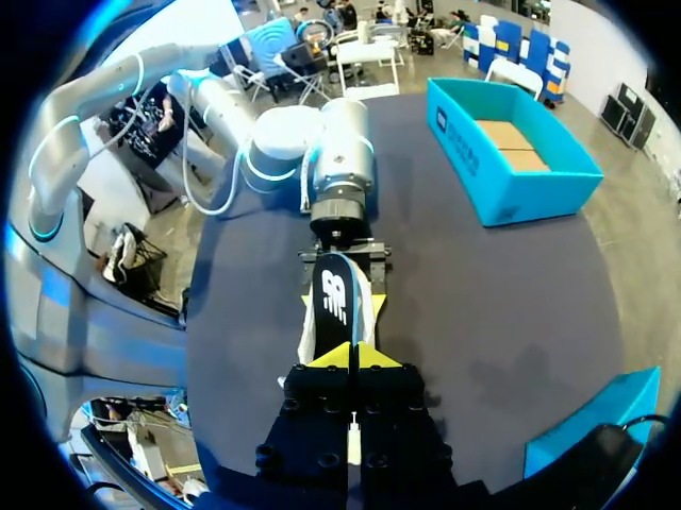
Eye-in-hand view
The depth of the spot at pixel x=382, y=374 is 8.5 centimetres.
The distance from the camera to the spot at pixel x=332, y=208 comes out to 25.6 centimetres.
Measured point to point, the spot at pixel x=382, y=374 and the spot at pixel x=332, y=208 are 20.6 centimetres apart.
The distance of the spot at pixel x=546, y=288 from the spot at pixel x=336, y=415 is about 41.7 centimetres.
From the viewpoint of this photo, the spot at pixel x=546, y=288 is 29.2 centimetres away.
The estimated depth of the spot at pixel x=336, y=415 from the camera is 6.4 centimetres.
